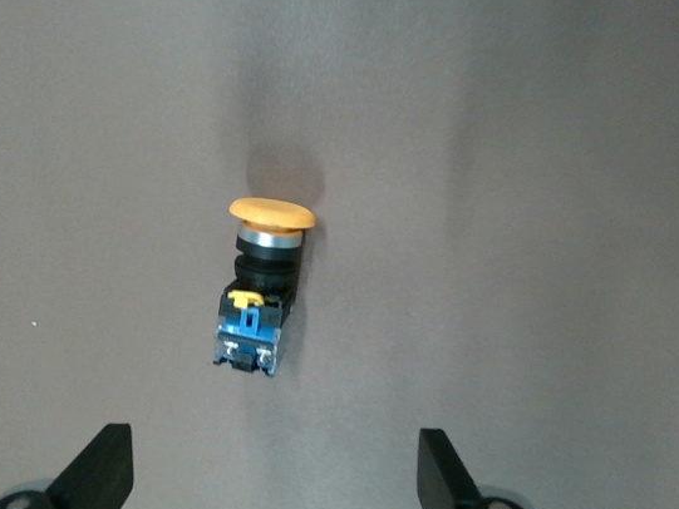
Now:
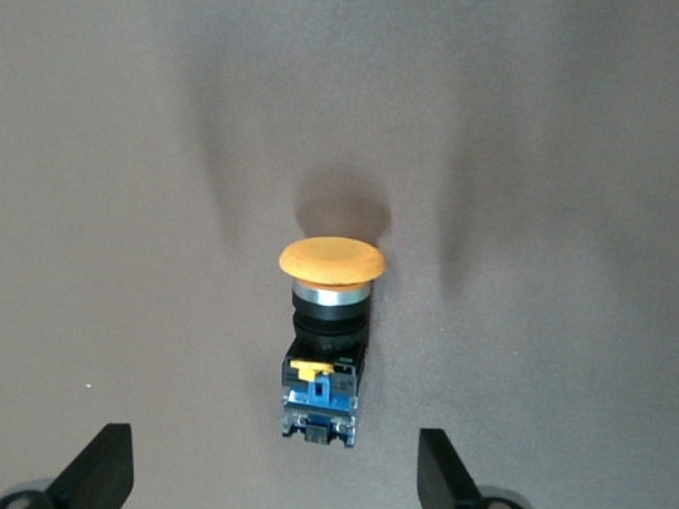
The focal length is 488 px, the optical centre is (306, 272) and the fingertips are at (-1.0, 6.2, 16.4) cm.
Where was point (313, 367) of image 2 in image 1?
[247, 296]
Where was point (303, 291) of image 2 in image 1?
[246, 233]
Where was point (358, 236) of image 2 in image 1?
[296, 201]
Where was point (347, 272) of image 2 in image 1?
[284, 218]
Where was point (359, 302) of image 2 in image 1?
[292, 249]
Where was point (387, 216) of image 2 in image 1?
[321, 188]
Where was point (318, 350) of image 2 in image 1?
[252, 286]
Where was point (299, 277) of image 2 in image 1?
[244, 218]
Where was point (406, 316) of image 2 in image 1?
[329, 274]
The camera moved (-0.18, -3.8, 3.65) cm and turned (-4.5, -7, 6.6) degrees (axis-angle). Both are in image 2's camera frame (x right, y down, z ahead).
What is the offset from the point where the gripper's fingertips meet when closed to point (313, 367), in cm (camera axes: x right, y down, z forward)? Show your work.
In image 1: (247, 296)
Lens distortion: small
With the camera's turn undone = (247, 296) rotated by (4.5, 7, -6.6) degrees = (308, 261)
Shift in y = 261 - 367 = -106 px
Pixels from centre = 261 - 272 = -11 px
Depth = (focal length · move down - pixels from centre · move ahead) / shift = (488 · (-3.8) - (-11) · 3.65) / (-106) = (-1854.4 - (-40.15)) / (-106) = -1814.25 / (-106) = 17.1 cm
Right of the camera = (x - centre x) · depth / focal length = (313 - 306) · 17.1 / 488 = 0.2 cm
Down from the camera = (y - centre y) · depth / focal length = (367 - 272) · 17.1 / 488 = 3.3 cm
From the fingertips = (right, down, depth) - fingertips = (0.2, 3.3, 17.1) - (-1.0, 6.2, 16.4) = (1.2, -2.9, 0.7) cm
If I closed now, would that point be between the fingertips? no
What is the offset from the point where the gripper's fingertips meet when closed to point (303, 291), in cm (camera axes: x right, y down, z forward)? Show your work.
In image 1: (246, 233)
Lens distortion: small
With the camera's turn undone = (246, 233) rotated by (4.5, 7, -6.6) degrees = (299, 198)
Shift in y = 198 - 291 = -93 px
Pixels from centre = 198 - 272 = -74 px
Depth = (focal length · move down - pixels from centre · move ahead) / shift = (488 · (-3.8) - (-74) · 3.65) / (-93) = (-1854.4 - (-270.1)) / (-93) = -1584.3 / (-93) = 17.0 cm
Right of the camera = (x - centre x) · depth / focal length = (303 - 306) · 17.0 / 488 = -0.1 cm
Down from the camera = (y - centre y) · depth / focal length = (291 - 272) · 17.0 / 488 = 0.7 cm
From the fingertips = (right, down, depth) - fingertips = (-0.1, 0.7, 17.0) - (-1.0, 6.2, 16.4) = (0.9, -5.5, 0.6) cm
If I closed now, would that point be between the fingertips? no
